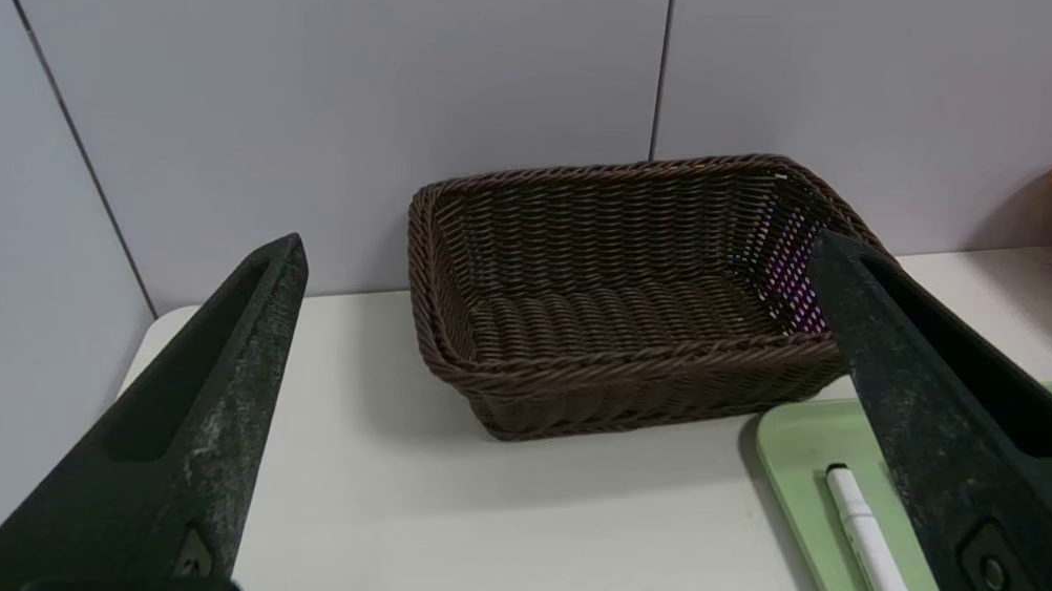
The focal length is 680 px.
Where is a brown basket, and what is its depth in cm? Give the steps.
Pixel: (616, 315)
Edge pixels: (636, 164), (659, 424)
Span in pixels = √((659 − 636)² + (424 − 164)²) = 261 px
Physical span ≈ 18.8 cm
Distance = focal length × physical span / span in pixels = 680 × 18.8 / 261 = 49.0 cm
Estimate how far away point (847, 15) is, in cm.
45.7
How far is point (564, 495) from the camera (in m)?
0.408
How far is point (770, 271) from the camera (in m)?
0.522
